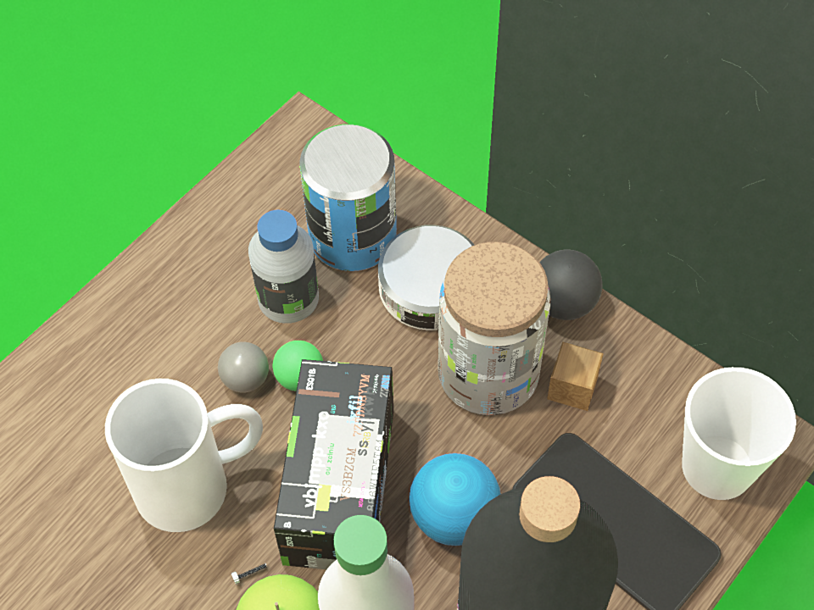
[request] Who's closer to the camera, the box at (x=332, y=457) or the surface at (x=228, y=104)?
[reply] The box at (x=332, y=457)
[request] From this vantage point, how far off is the ball at (x=292, y=362) in cm?
[reply] 106.3 centimetres
[request] Need the closer of the can at (x=349, y=196) and the surface at (x=805, y=402) to the camera.
[reply] The can at (x=349, y=196)
[request] closer one? the surface at (x=621, y=285) / the surface at (x=593, y=388)
[reply] The surface at (x=593, y=388)
[request] Camera distance of the phone at (x=636, y=525) in cm?
[reply] 102.3 centimetres
[request] What's the range from the camera to the surface at (x=160, y=524) in cm?
[reply] 102.3 centimetres
